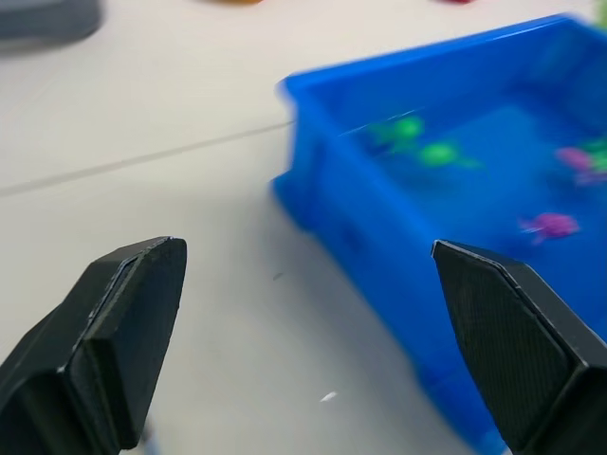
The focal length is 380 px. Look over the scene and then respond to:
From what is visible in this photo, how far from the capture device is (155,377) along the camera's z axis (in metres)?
0.076

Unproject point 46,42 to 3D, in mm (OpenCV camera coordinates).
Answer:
(-216, -157, 312)

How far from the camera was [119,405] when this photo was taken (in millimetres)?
63

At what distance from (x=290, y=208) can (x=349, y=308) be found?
6.9 centimetres

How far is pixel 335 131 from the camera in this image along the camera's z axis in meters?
0.164

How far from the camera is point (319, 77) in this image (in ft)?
0.659

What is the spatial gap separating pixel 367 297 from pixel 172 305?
0.418 feet

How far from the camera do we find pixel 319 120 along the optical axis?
16.7cm

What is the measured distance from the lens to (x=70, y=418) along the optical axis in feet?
0.184

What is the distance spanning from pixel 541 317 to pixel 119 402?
0.073 meters

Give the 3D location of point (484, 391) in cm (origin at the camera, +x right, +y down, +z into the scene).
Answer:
(3.7, 3.4, 7.6)

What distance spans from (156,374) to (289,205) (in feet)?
0.512

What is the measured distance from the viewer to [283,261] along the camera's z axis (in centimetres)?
21.3

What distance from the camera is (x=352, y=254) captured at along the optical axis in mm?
190

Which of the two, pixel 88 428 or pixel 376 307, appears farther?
pixel 376 307

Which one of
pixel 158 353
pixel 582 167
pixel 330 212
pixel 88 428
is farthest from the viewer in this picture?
pixel 582 167

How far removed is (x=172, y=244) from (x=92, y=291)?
2.6cm

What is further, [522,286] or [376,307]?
[376,307]

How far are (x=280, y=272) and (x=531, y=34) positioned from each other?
0.944 ft

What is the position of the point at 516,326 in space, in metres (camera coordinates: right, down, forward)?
(0.039, 0.018, 0.066)

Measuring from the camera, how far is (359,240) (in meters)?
0.176

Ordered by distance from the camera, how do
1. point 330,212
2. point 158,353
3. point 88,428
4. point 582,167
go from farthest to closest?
1. point 582,167
2. point 330,212
3. point 158,353
4. point 88,428

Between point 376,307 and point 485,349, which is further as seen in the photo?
point 376,307
